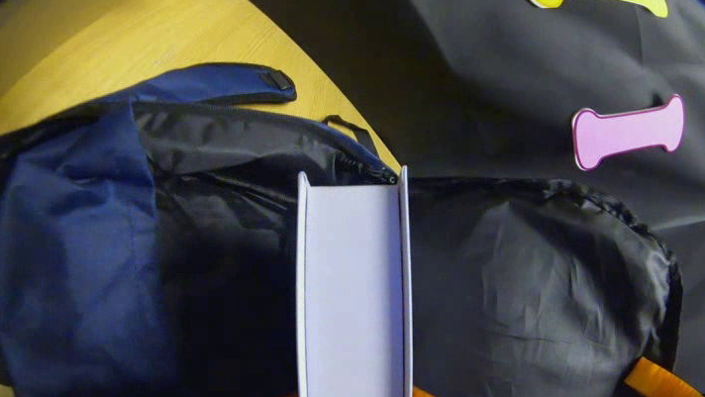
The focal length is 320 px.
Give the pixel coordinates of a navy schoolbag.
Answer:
[69,296]

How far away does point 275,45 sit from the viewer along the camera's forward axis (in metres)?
0.368

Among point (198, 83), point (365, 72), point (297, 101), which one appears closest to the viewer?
point (198, 83)

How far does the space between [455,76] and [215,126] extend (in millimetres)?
370

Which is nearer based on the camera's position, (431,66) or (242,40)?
(242,40)

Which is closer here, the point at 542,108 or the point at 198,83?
the point at 198,83

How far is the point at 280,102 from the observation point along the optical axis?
0.335 metres

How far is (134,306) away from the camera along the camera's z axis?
127 mm

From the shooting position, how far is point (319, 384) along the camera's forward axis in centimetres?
8.6

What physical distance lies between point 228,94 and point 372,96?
30.0 centimetres

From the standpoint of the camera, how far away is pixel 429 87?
0.454 m

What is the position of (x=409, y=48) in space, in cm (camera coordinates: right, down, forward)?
(7.5, -24.6, 39.3)

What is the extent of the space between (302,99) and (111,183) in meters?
0.296

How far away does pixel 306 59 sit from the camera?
42.8 centimetres

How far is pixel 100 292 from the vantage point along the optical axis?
0.374ft

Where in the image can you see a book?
[352, 336]

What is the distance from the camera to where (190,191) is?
18.1cm

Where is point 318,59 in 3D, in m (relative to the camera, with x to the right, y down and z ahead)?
(-0.053, -0.247, 0.442)
